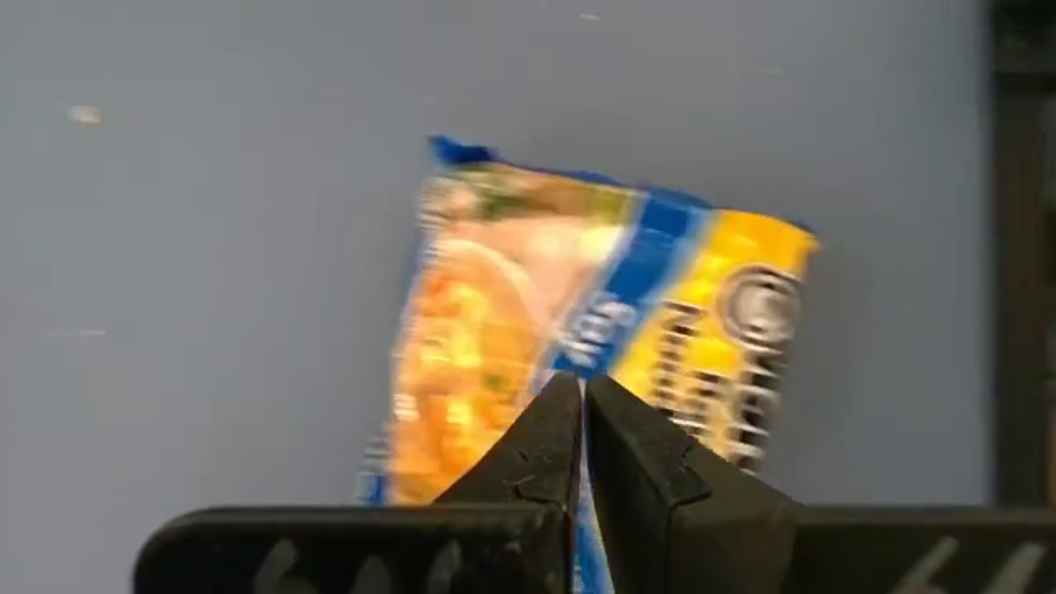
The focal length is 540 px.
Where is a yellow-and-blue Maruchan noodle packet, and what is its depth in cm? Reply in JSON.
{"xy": [591, 274], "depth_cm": 13.7}
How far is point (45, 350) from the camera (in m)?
0.17
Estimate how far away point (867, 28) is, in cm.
17.5
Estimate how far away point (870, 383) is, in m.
0.17
